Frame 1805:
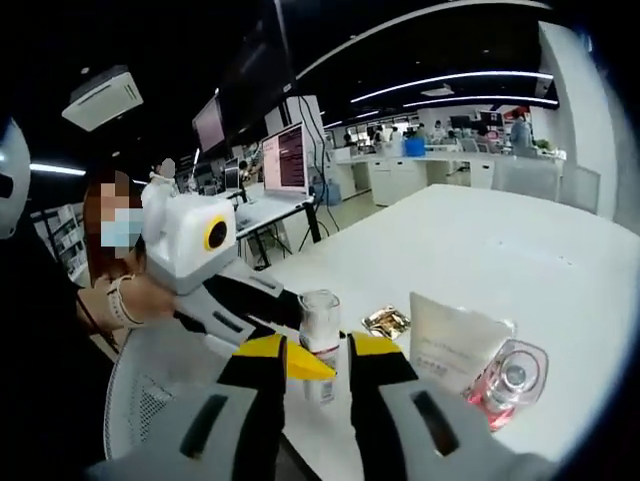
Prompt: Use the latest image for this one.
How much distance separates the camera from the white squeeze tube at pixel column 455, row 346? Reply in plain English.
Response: Roughly 8.2 cm from the viewpoint.

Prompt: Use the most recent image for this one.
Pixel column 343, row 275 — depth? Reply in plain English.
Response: About 46.2 cm from the camera.

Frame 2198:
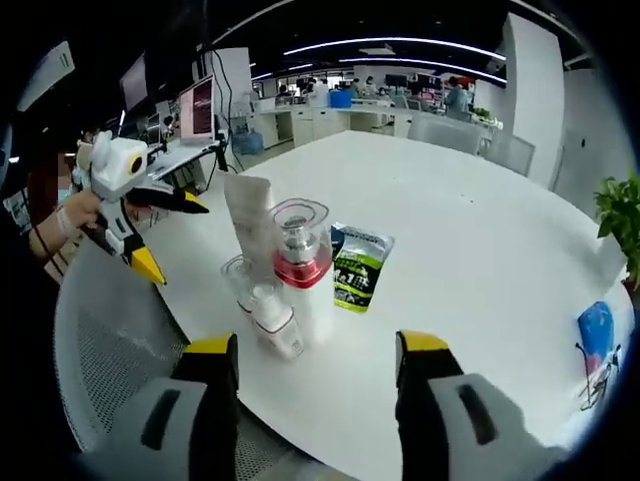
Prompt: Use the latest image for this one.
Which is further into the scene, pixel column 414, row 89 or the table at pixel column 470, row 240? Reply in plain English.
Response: Pixel column 414, row 89.

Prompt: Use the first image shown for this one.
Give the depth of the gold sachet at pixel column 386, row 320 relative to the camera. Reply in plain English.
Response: It's roughly 31.0 cm from the lens.

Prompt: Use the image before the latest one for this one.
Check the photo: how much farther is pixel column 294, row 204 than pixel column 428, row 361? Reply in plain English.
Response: The gap is 50.5 cm.

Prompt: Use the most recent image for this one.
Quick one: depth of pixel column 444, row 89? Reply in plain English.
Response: Depth: 297.5 cm.

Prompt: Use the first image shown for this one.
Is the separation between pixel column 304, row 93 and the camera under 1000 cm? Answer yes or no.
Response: Yes

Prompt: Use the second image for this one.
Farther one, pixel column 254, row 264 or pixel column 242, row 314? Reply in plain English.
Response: It's pixel column 242, row 314.

